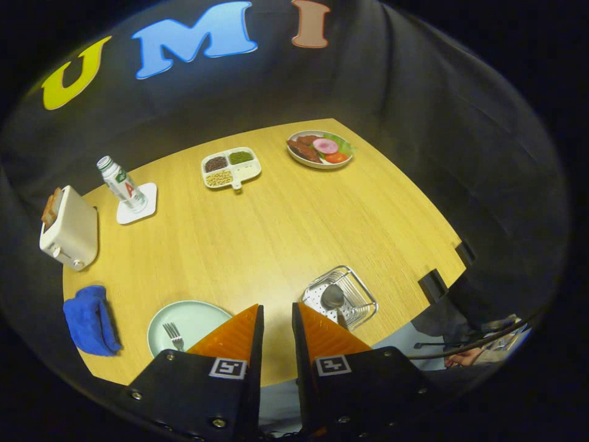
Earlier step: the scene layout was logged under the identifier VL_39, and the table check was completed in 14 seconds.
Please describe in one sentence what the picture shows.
The picture shows a light wooden table, viewed from above a two-fingered gripper, holding a toaster, a bottle, a blue cloth, a plate with a fork, a wire basket, a divided tray and a dish of food, with large colourful letters on the dark backdrop behind.
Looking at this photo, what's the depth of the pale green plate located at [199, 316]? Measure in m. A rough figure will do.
0.28 meters
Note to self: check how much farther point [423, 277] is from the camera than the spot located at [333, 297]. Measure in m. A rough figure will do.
0.05 meters
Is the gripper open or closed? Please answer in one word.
Open
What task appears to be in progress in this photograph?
The gripper appears to be preparing to handle food or tableware arranged on a table.
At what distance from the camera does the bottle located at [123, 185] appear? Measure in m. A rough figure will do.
0.34 meters
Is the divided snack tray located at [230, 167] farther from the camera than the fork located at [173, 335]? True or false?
true
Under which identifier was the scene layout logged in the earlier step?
Identifier VL_39
